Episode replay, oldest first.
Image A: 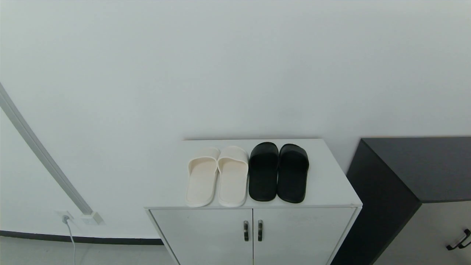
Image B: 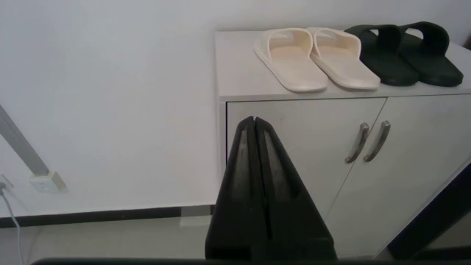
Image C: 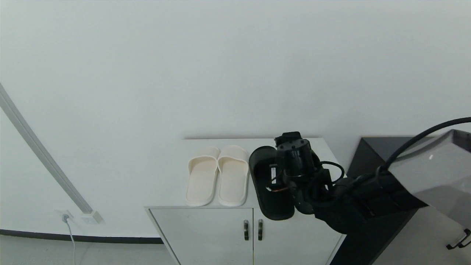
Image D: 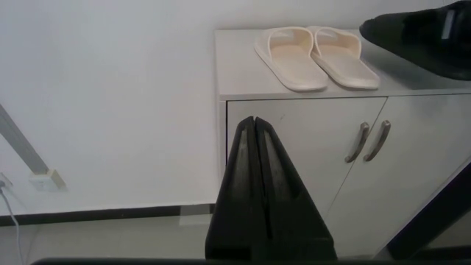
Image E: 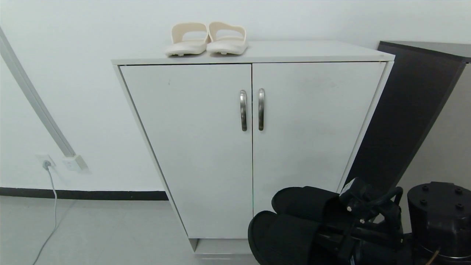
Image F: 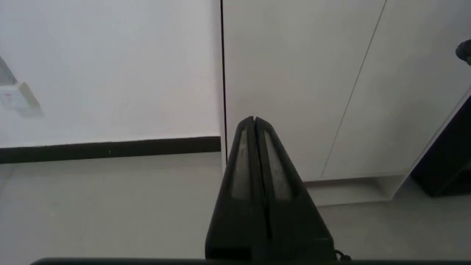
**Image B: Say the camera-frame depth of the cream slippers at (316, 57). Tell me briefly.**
Roughly 33.3 centimeters from the viewpoint.

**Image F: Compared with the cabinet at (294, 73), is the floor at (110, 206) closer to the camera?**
No.

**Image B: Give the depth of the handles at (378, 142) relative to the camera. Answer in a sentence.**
The depth is 35.2 centimeters.

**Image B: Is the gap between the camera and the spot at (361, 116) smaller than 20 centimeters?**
No.

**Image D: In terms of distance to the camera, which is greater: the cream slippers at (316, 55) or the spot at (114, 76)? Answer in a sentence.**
The more distant is the spot at (114, 76).

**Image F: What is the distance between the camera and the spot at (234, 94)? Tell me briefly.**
About 37.3 centimeters from the camera.

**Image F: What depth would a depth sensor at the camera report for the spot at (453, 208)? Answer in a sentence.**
It's 61.4 centimeters away.

